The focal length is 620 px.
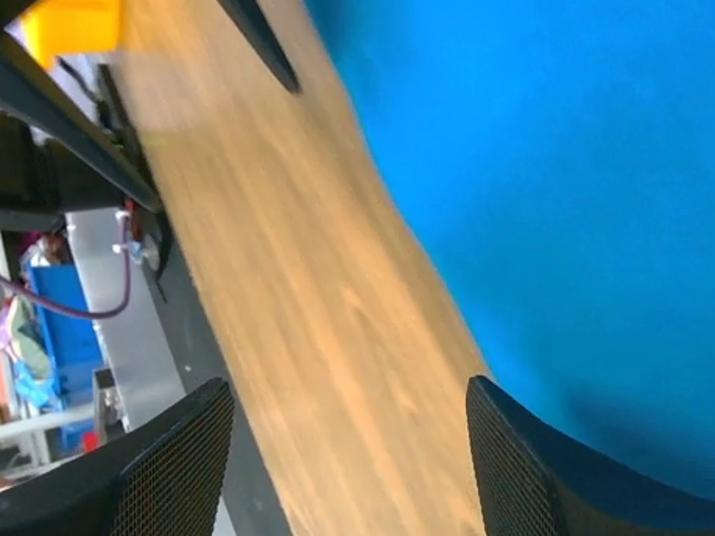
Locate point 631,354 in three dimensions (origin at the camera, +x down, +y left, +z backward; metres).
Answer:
(0.019, -0.060, -0.131)

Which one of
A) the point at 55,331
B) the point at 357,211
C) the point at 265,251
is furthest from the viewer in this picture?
the point at 55,331

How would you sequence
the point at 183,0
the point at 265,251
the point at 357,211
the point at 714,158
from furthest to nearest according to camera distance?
the point at 183,0 > the point at 265,251 > the point at 357,211 > the point at 714,158

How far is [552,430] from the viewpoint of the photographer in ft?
0.343

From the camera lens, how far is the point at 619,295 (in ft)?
0.433

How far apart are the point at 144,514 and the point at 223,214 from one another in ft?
0.945

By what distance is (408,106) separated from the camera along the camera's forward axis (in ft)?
0.611

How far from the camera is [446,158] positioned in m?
0.175

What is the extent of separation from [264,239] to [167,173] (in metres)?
0.168

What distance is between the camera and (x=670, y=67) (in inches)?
4.49

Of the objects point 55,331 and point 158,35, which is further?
point 55,331

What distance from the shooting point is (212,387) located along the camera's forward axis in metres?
0.141

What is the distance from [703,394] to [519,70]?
82 mm

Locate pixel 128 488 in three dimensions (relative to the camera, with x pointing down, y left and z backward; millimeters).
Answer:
(31, 33, -86)

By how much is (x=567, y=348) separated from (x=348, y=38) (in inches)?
4.92

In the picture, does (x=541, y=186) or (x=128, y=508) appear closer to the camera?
(x=128, y=508)

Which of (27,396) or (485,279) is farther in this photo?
(27,396)

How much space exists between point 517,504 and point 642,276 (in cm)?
5.7

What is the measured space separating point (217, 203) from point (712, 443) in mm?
305

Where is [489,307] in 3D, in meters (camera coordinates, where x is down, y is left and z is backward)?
(0.011, -0.037, -0.170)

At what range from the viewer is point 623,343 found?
0.435 feet

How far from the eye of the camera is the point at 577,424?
0.486 ft

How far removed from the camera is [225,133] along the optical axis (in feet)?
1.113
